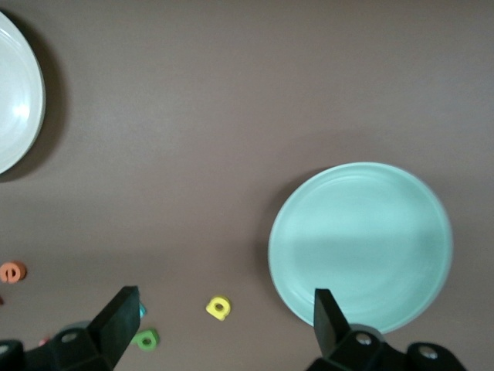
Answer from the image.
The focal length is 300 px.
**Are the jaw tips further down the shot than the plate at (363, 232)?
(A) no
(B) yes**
(B)

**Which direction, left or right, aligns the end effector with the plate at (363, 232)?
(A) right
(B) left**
(A)

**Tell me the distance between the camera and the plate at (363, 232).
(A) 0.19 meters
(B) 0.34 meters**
(B)

